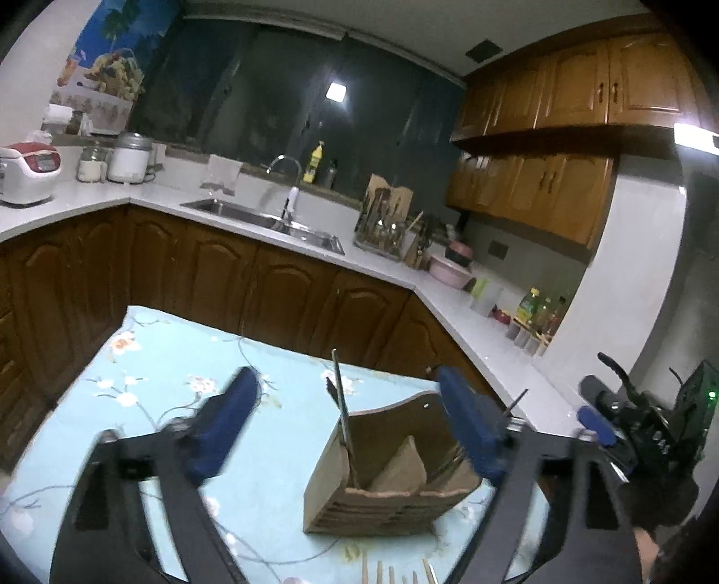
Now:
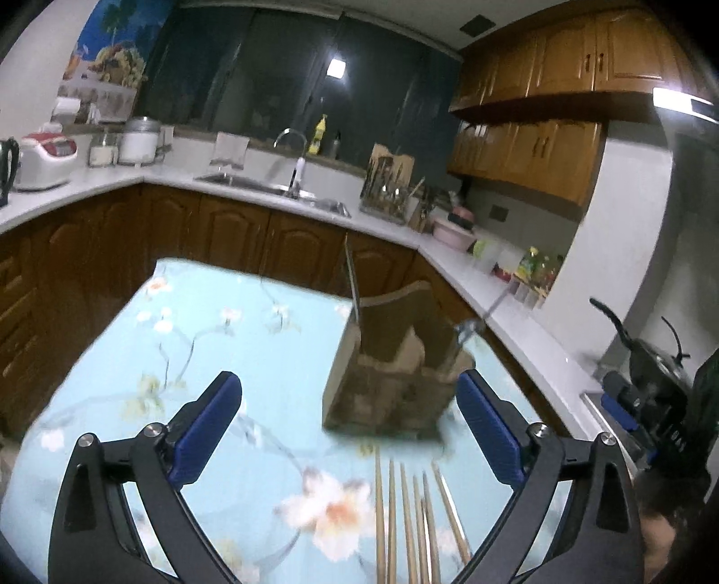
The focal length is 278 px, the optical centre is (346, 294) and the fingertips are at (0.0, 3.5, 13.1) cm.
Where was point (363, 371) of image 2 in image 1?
[352, 499]
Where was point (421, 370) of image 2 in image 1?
[420, 493]
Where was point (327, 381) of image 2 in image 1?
[309, 481]
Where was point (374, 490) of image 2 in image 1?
out of view
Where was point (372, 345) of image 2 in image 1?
[363, 455]
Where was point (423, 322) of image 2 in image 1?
[423, 430]
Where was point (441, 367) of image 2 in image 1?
[441, 478]
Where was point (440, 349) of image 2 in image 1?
[438, 451]
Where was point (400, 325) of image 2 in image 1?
[396, 434]
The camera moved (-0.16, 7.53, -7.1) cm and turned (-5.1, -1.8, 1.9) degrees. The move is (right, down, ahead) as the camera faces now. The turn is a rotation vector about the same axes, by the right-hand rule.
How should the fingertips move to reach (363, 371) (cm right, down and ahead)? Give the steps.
In image 1: (352, 499)
Lens distortion: too large to triangulate
Estimated depth ≈ 26.7 cm
Right of the camera ≈ 1.7 cm
Down from the camera ≈ 7.6 cm
From the fingertips = (right, down, depth) - fingertips = (1.7, 7.6, 26.7) - (0.0, 3.5, 13.1) = (1.7, 4.1, 13.6) cm
Between the fingers? no
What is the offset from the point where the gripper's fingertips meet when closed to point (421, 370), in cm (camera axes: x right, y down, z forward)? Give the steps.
In image 1: (420, 493)
Lens distortion: too large to triangulate
Estimated depth ≈ 27.6 cm
Right of the camera ≈ 7.9 cm
Down from the camera ≈ 7.9 cm
From the fingertips = (right, down, depth) - fingertips = (7.9, 7.9, 27.6) - (0.0, 3.5, 13.1) = (7.9, 4.4, 14.5) cm
Between the fingers? no
